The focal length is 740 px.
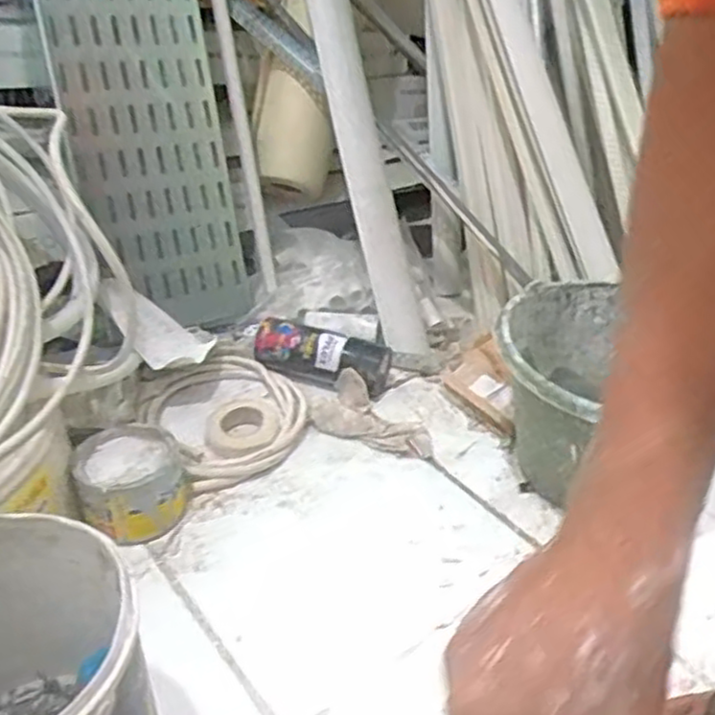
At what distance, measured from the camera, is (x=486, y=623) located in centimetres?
28.7

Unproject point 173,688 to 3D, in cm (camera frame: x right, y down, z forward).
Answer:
(-14.7, 26.4, 59.1)

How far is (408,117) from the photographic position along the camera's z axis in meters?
1.41

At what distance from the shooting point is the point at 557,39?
3.035 feet

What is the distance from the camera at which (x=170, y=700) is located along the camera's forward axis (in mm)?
581

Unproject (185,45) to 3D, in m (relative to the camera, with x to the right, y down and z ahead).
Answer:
(-0.204, -0.370, 0.877)

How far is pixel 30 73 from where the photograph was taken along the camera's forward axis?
0.88m

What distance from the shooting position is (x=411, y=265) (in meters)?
1.06

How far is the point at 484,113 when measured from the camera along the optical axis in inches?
38.50

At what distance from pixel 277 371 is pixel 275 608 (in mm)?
336

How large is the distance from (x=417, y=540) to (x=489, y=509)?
3.33 inches

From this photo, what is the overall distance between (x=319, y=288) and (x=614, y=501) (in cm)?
75.8

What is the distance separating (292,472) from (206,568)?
0.14 metres

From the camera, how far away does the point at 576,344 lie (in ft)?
2.75

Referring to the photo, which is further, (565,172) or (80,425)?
(565,172)

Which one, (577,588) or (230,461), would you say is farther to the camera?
(230,461)

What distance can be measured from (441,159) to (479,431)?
1.374 feet

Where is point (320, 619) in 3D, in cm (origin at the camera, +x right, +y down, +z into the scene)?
(-3.2, 23.0, 65.1)

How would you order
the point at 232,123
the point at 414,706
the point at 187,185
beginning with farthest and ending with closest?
the point at 232,123 → the point at 187,185 → the point at 414,706

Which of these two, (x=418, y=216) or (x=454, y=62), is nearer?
(x=454, y=62)

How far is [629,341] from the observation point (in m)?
0.28

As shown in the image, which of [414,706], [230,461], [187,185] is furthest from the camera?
[187,185]

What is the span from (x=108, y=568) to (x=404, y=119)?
112.5 cm
